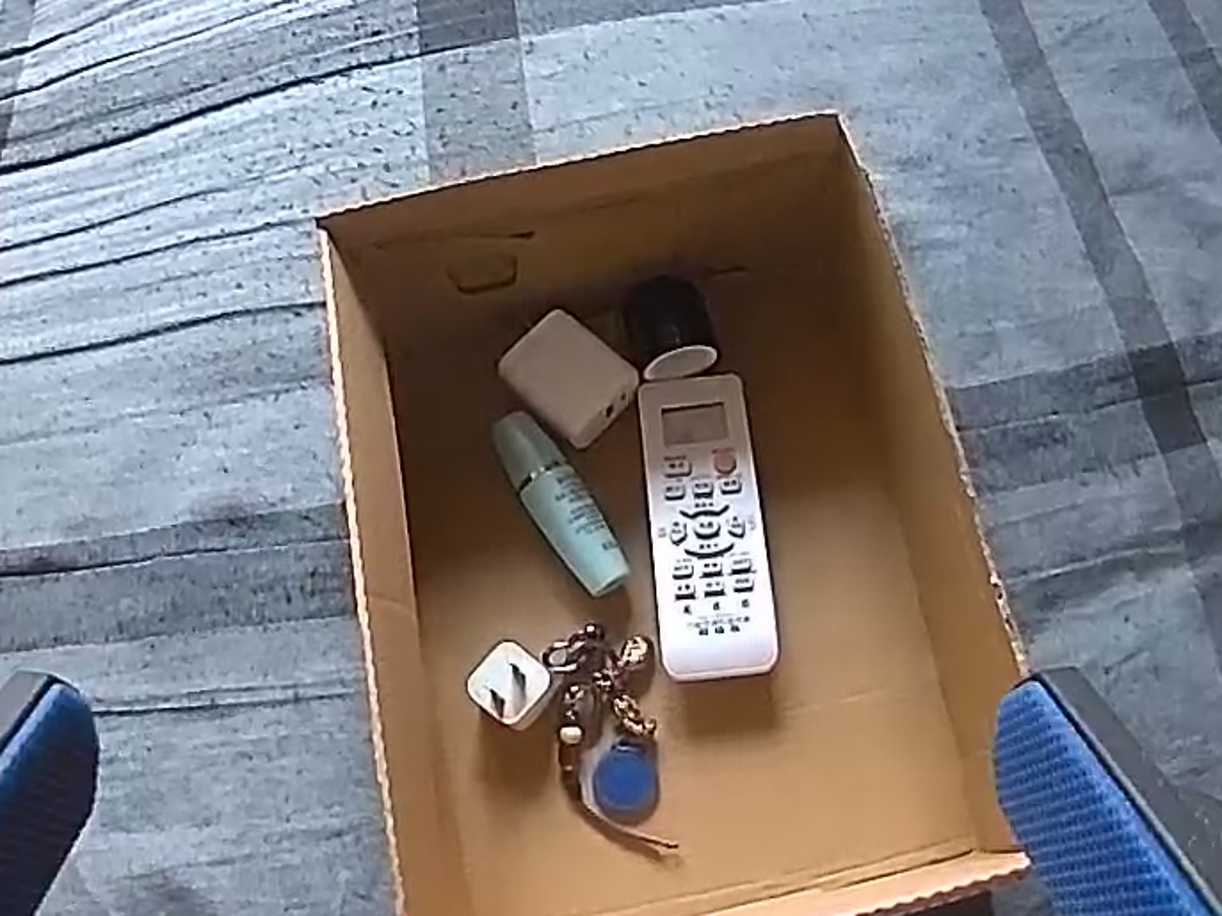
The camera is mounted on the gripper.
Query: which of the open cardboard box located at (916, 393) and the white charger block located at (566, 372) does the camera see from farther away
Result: white charger block
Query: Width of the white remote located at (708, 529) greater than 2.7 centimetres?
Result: Yep
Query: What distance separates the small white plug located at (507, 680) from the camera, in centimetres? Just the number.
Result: 42.5
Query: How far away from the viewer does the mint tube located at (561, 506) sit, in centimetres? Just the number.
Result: 45.9
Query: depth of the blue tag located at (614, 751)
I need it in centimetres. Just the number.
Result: 43.2
